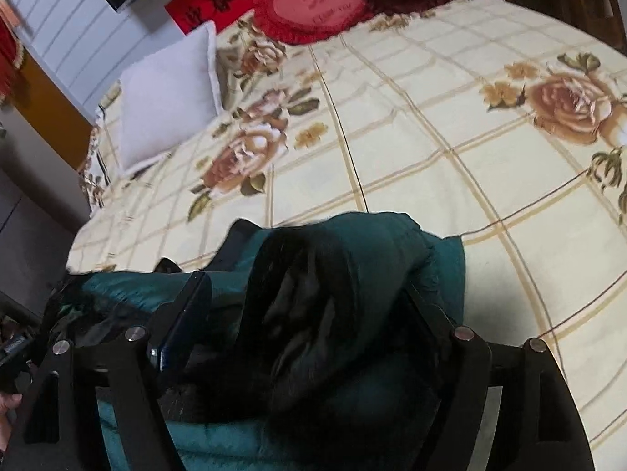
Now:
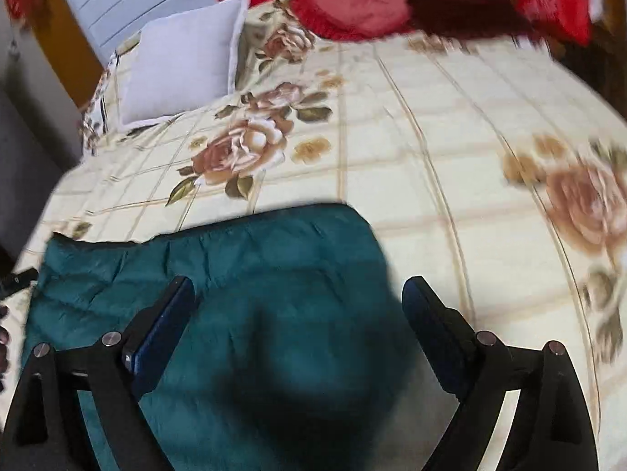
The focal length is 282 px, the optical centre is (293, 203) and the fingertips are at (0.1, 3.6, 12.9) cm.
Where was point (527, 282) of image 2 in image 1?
[537, 181]
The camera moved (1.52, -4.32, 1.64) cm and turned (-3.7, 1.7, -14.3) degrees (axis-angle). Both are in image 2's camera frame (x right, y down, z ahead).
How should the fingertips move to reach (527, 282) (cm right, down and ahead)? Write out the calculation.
Same point in image 1: (537, 181)
Lens distortion: too large to triangulate
Estimated depth ≈ 16.2 cm
Right of the camera ≈ 18.9 cm
Down from the camera ≈ 6.4 cm
Offset = (right, down, depth) - fingertips = (18.9, 6.4, 16.2) - (0.1, 3.6, 12.9) = (18.8, 2.8, 3.3) cm
Between the fingers? no
